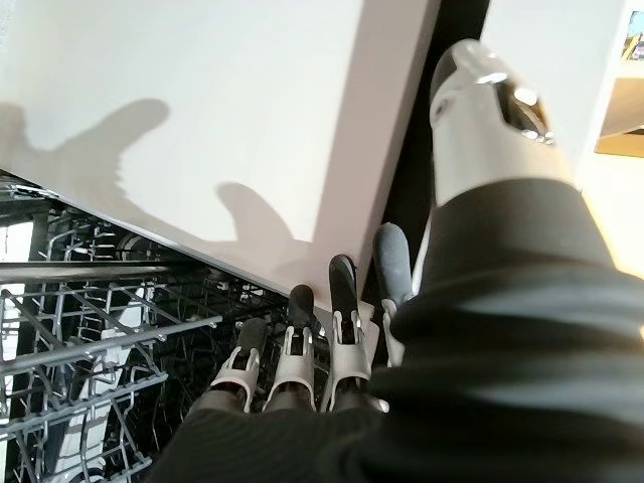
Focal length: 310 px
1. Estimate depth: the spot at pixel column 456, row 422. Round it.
~5cm
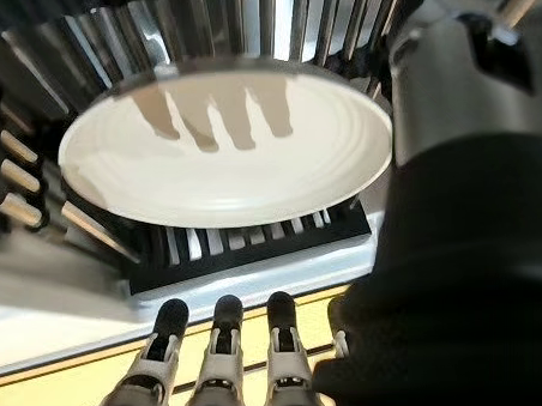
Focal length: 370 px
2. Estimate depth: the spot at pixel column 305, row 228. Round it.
~33cm
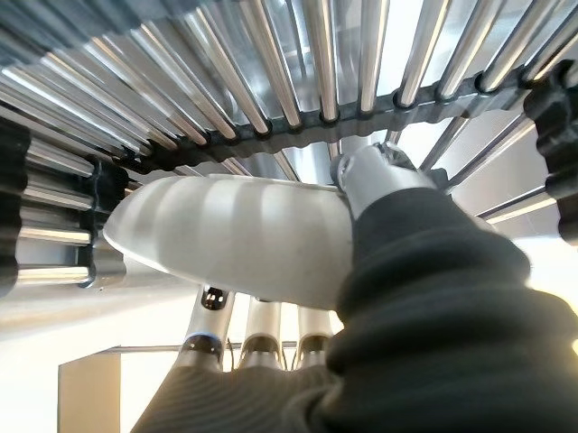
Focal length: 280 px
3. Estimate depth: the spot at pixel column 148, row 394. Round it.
~44cm
